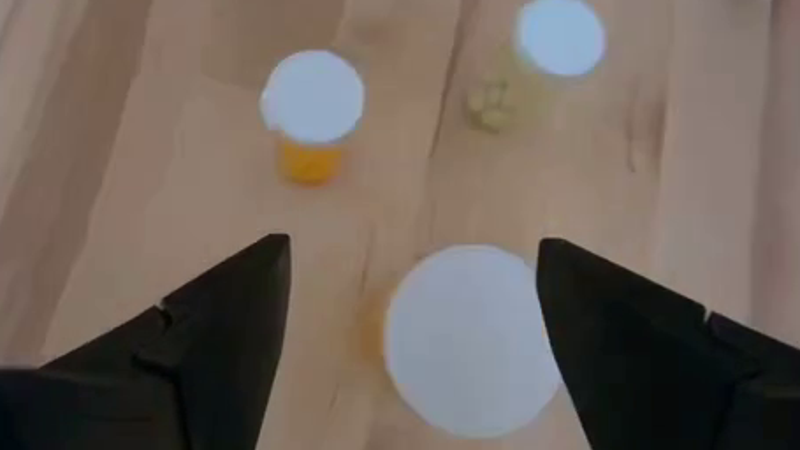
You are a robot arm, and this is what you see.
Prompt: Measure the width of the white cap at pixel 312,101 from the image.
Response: about 2.9 centimetres

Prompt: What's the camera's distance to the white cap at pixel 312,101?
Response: about 16.4 centimetres

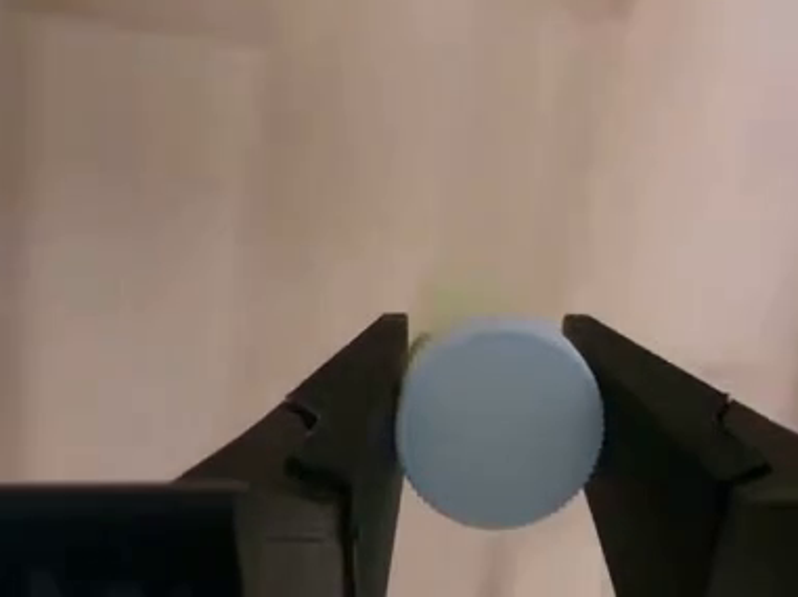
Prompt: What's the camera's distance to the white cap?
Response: about 8.1 centimetres

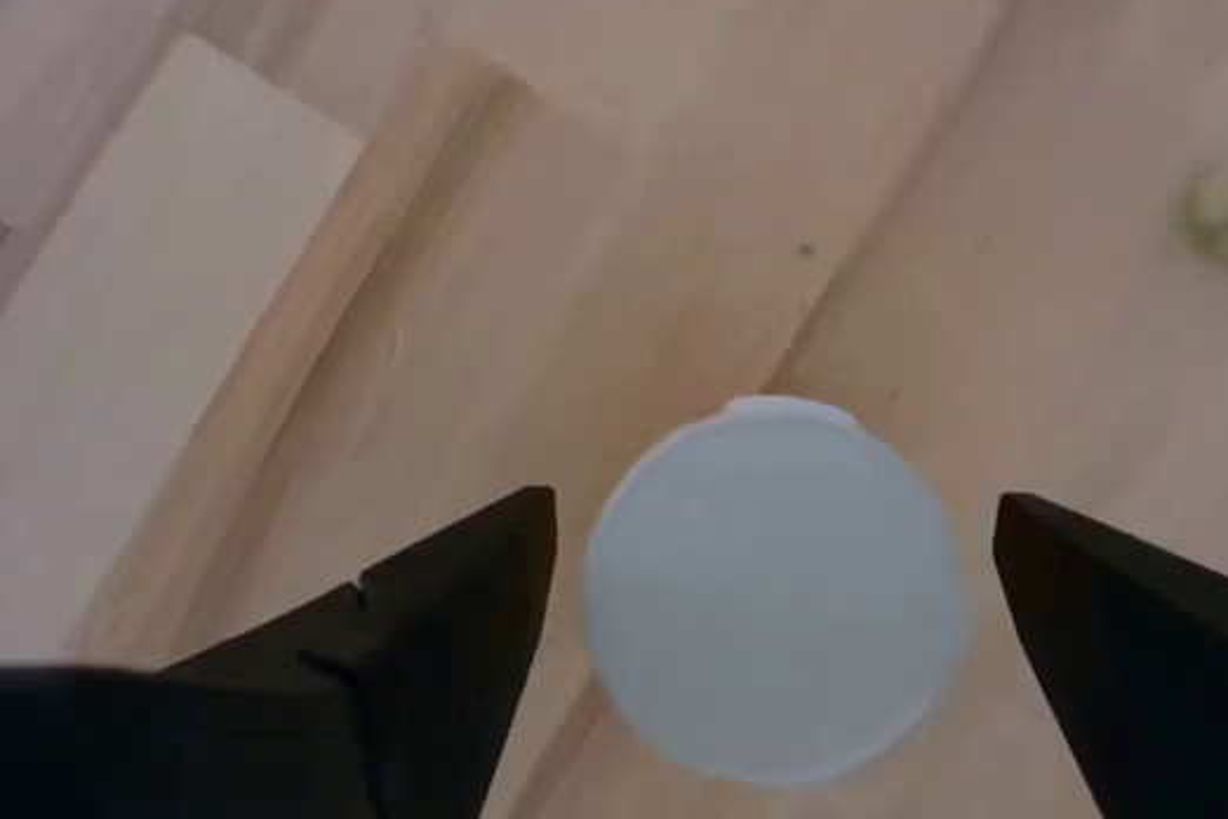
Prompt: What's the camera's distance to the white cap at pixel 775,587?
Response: about 9.2 centimetres

